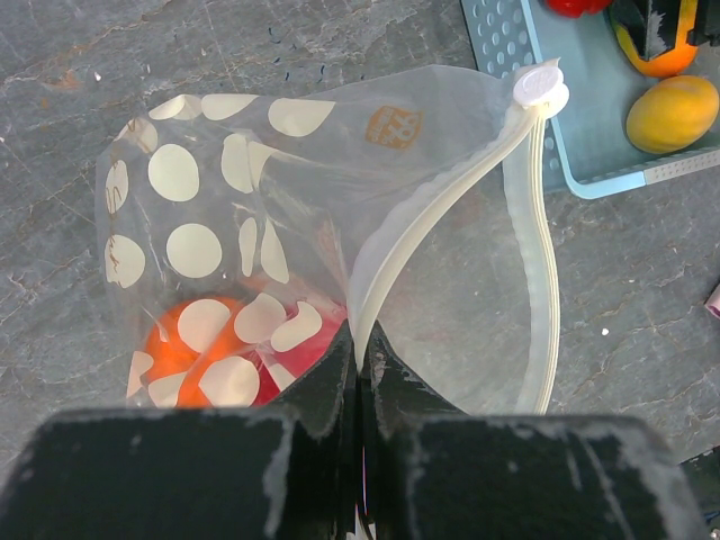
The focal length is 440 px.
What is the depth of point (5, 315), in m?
0.283
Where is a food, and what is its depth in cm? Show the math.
Location: (676, 111)
Edges: (652, 87), (693, 142)
Size in the image = √((693 − 652)² + (142 − 87)²) = 69 px
Physical size ≈ 5.8 cm
Distance = focal length × physical size / size in the image = 440 × 5.8 / 69 = 37.0 cm
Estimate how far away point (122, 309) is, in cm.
29.8
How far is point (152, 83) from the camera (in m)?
0.304
